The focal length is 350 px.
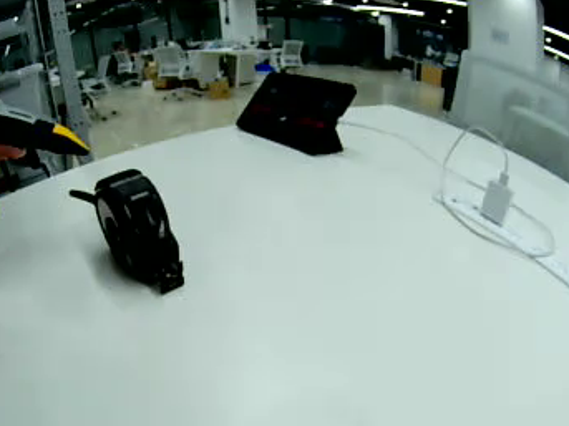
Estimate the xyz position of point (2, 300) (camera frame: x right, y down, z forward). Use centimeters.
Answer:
(-26.4, 7.6, 24.5)

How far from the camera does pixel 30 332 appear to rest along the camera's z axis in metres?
0.218

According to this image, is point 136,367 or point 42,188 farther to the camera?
point 42,188

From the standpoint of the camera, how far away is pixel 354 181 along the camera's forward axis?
0.497 metres

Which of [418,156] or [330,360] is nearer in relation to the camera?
[330,360]

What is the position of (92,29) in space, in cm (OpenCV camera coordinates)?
(-285.7, -319.9, 457.8)

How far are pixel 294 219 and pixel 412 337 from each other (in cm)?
18.7

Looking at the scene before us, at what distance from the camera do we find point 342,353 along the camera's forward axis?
0.774 ft

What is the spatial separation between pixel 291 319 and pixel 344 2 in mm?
6528

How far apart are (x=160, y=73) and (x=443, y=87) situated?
13.562ft

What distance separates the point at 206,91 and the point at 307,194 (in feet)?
13.645

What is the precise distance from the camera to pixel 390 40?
5475 mm

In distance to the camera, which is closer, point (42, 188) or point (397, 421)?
point (397, 421)

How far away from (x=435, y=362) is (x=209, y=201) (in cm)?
30.5

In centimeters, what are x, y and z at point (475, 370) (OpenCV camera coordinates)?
(15.8, 11.1, 22.8)

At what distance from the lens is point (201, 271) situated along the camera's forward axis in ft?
1.000

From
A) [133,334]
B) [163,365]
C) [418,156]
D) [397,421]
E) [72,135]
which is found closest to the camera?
[397,421]

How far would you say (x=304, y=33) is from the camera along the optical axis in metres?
5.570

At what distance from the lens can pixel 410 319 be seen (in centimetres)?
27.2

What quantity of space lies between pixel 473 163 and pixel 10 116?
0.765 metres

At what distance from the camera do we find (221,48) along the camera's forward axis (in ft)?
14.384

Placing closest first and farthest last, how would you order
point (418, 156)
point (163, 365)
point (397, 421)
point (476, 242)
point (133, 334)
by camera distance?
1. point (397, 421)
2. point (163, 365)
3. point (133, 334)
4. point (476, 242)
5. point (418, 156)

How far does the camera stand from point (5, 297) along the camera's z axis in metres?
0.250
